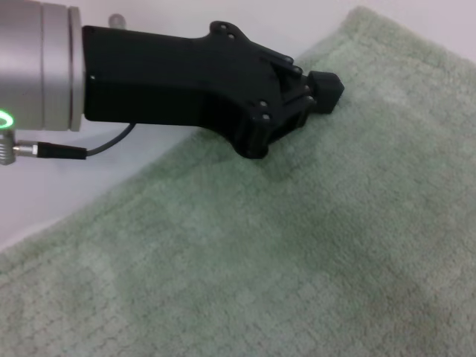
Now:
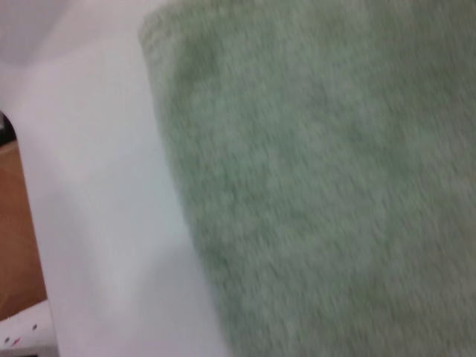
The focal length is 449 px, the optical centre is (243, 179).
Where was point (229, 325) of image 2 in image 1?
out of view
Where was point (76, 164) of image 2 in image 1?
out of view
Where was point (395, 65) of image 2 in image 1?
[147, 328]
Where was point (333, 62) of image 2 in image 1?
[85, 338]
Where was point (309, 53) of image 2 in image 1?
[60, 331]
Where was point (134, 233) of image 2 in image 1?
out of view
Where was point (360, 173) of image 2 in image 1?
out of view
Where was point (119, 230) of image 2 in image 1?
out of view
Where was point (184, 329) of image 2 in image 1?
out of view
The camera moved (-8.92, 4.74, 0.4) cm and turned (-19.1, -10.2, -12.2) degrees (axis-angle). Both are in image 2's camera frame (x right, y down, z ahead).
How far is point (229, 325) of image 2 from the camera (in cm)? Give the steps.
In image 1: out of view, so can't triangulate
Depth by eye: about 21.3 cm
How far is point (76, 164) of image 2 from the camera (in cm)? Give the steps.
In image 1: out of view, so can't triangulate
Depth by eye: about 26.2 cm
